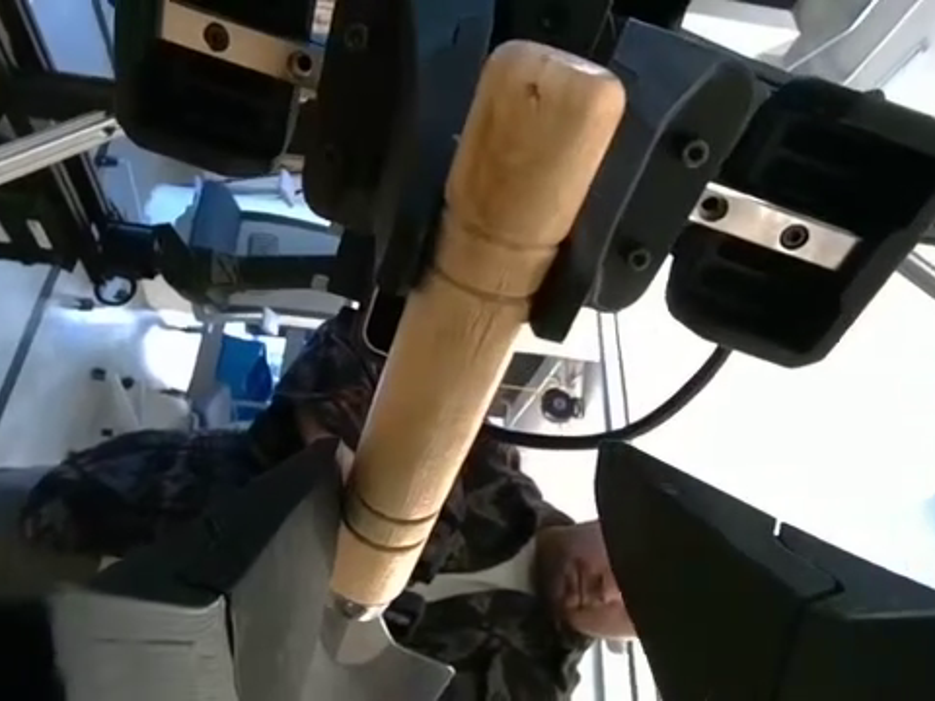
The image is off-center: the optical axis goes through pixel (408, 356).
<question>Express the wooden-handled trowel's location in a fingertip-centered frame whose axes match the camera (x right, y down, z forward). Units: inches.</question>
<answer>(-1.0, 0.3, -1.9)</answer>
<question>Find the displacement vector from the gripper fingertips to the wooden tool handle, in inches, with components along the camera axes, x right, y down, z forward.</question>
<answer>(0.2, -1.8, -1.7)</answer>
